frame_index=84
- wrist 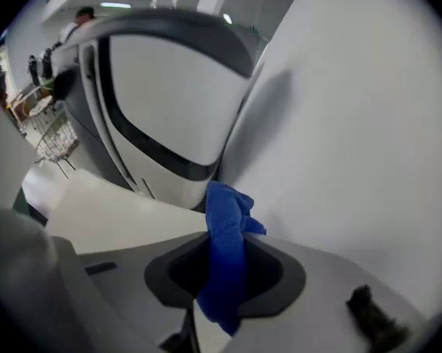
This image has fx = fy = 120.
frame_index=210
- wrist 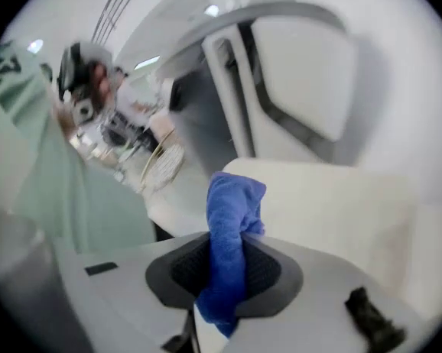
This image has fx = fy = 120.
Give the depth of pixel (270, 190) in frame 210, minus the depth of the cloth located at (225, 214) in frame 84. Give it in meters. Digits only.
0.102
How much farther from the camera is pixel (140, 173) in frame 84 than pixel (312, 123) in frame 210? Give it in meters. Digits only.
0.107
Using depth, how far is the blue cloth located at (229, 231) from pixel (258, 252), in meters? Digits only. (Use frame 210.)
0.030
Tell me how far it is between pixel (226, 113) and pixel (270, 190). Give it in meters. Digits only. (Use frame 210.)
0.254
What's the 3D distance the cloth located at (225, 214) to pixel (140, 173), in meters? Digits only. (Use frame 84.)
0.385
